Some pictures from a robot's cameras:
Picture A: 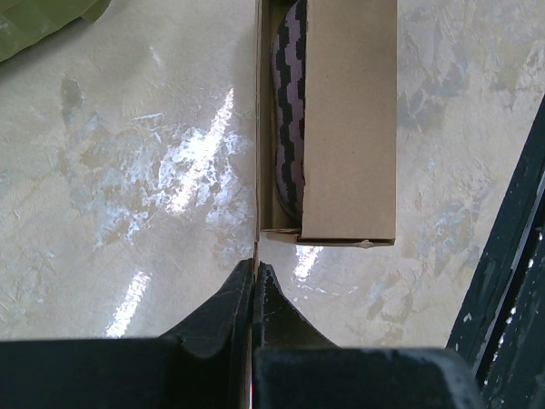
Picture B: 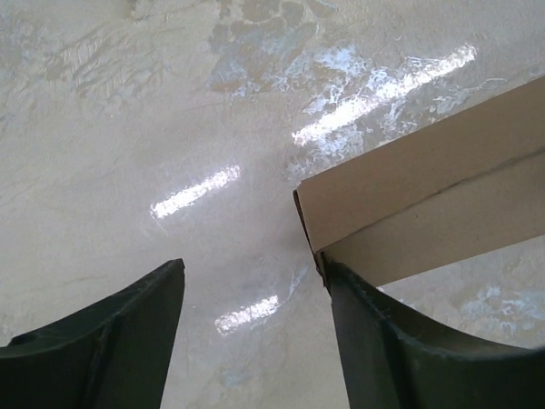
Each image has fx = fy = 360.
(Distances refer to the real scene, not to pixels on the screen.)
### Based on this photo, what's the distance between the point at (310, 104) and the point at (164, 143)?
4.2 inches.

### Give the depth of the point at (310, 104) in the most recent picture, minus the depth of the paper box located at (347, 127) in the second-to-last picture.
2.7 inches.

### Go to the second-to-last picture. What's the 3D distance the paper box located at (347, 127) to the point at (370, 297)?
5.9 inches.

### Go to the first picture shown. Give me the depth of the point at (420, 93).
11.1 inches.

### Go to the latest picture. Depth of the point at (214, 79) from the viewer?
9.7 inches.

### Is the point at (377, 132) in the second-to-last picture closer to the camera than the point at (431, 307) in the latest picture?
Yes.

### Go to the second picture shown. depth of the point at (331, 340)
9.7 inches.

